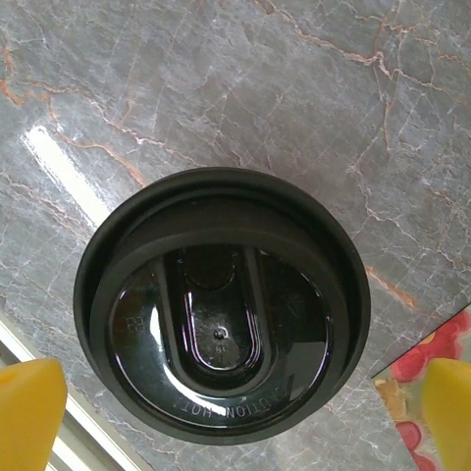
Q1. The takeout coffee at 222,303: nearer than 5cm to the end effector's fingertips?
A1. Yes.

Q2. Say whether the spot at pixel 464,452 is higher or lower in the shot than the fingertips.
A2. Lower.

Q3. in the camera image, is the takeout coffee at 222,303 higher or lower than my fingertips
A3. Higher.

